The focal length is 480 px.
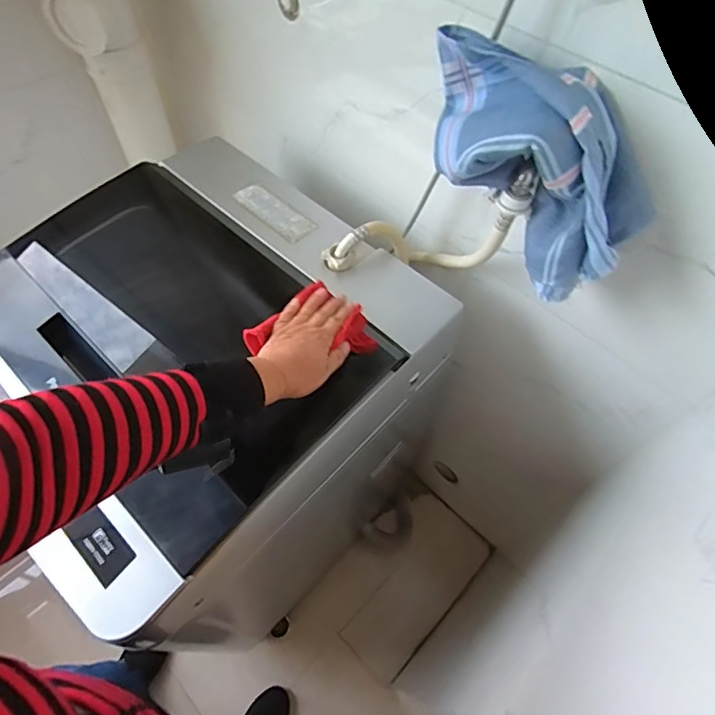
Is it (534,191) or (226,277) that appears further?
(226,277)

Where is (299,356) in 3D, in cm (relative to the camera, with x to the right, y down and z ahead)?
(-6.2, -0.1, 51.6)

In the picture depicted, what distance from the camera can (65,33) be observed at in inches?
31.71

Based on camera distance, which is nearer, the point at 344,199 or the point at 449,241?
the point at 449,241

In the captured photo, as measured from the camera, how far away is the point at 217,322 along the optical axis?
2.886 feet

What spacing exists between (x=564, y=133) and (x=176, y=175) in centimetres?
59.2

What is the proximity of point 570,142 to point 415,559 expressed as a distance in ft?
3.884

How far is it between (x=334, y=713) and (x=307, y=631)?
189 millimetres

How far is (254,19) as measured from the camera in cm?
132.0

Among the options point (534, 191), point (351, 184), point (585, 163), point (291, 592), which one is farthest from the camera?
point (291, 592)

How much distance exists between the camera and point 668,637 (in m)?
0.569

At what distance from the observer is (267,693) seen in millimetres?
1137

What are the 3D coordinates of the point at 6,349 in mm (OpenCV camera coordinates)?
(-533, -13, 727)

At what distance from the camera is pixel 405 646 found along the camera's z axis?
1216mm

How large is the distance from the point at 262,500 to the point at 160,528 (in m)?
0.109

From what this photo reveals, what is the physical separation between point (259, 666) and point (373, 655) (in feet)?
0.931

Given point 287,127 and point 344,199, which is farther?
point 287,127

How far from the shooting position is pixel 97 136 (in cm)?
106.8

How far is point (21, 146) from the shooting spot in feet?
3.296

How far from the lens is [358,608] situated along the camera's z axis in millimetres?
1260

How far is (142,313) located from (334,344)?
1.557 feet

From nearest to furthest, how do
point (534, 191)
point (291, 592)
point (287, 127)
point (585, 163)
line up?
point (585, 163) < point (534, 191) < point (291, 592) < point (287, 127)

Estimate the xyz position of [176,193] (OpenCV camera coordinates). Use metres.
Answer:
(-0.287, -0.260, 0.758)
